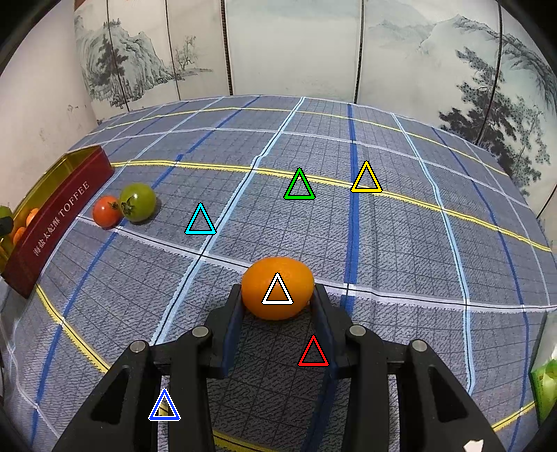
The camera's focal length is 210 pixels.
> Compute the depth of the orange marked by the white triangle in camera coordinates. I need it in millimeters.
The camera is 99 mm from the orange marked by the white triangle.
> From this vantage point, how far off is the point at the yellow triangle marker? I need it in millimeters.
It's roughly 205 mm from the lens.
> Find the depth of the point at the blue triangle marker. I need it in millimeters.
82 mm.
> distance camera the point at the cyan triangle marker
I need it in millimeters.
It's roughly 171 mm from the lens.
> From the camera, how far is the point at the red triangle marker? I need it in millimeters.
About 105 mm.
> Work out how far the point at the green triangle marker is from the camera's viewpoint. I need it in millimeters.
Depth: 197 mm.
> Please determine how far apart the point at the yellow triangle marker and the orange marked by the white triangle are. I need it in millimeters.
Around 166 mm.
